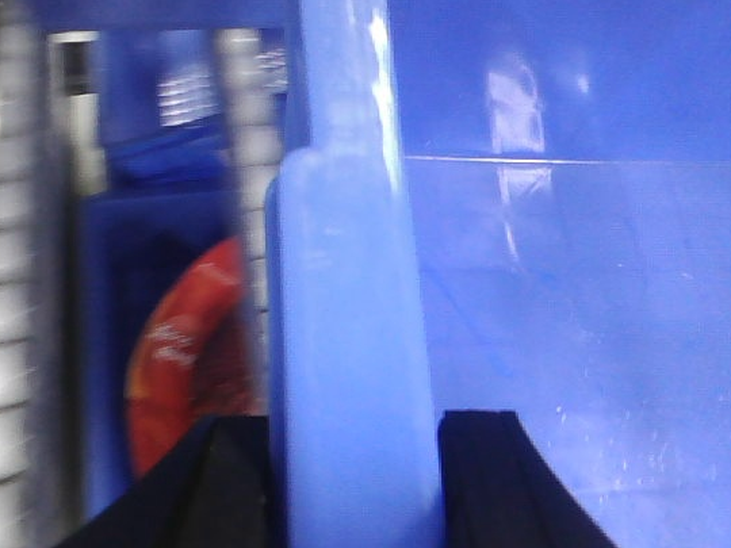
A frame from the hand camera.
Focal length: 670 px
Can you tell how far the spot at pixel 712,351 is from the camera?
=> The spot at pixel 712,351 sits about 31 centimeters away.
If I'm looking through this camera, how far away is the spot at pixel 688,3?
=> Approximately 25 centimeters.
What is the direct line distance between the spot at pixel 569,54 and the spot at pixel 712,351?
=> I'd say 15 centimeters.
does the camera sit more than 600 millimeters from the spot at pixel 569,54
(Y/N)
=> N.
